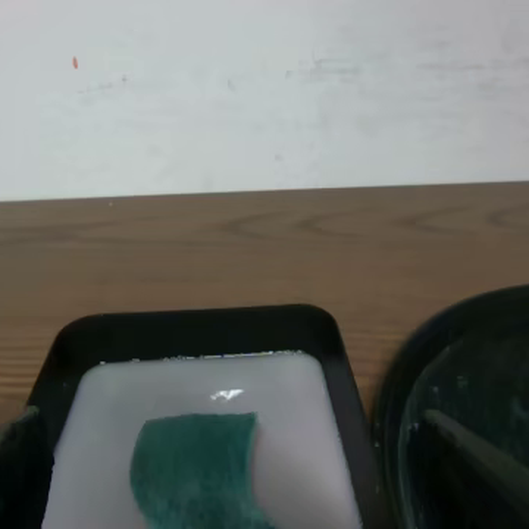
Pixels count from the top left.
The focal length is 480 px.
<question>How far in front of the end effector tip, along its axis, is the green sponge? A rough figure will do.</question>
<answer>For the fingertips to be even with the green sponge, the arm must advance 102 mm.</answer>
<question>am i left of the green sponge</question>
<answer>no</answer>
